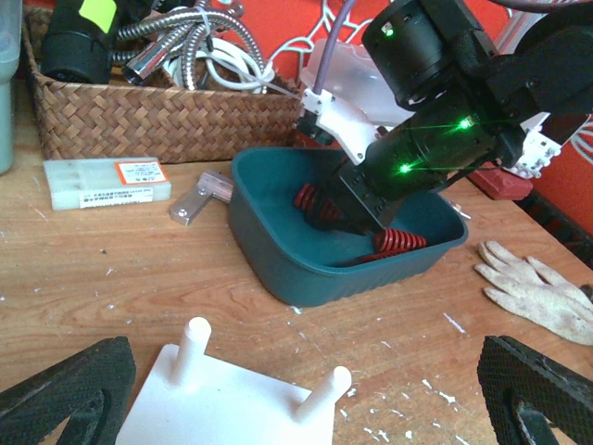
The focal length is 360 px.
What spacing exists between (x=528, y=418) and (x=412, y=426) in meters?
0.216

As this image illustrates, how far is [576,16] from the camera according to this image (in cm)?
19.3

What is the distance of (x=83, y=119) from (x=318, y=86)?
20.2 centimetres

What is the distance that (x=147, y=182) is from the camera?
0.335 meters

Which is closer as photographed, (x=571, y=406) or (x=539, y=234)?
(x=571, y=406)

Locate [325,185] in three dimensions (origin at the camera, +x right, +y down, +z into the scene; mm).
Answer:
(21, -38, 333)

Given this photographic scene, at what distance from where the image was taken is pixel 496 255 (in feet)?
1.630

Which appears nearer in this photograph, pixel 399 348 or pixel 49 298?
pixel 49 298

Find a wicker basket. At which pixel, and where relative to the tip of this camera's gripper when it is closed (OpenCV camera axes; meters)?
(157, 116), offset (-0.137, -0.138, 0.244)

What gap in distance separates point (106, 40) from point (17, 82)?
6.07 inches

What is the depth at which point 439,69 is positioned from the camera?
24.9 centimetres

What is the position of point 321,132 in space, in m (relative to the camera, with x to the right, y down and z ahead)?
(0.017, -0.085, 0.325)

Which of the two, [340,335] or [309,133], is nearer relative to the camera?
[340,335]

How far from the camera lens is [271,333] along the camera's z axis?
28.4 centimetres

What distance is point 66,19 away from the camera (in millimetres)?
296

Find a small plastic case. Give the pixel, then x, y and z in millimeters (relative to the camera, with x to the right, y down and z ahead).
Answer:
(107,181), at (-173, -40, 317)

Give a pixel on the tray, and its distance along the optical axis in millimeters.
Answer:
[278, 255], 275 millimeters

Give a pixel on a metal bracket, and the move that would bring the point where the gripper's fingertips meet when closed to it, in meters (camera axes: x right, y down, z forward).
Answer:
[199, 197], offset (-0.103, -0.063, 0.264)

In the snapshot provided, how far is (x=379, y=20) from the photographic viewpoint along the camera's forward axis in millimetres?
256

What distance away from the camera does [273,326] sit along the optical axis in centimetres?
28.9

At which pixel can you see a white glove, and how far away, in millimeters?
(533, 287), 451 millimeters

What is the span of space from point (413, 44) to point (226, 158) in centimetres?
24.3
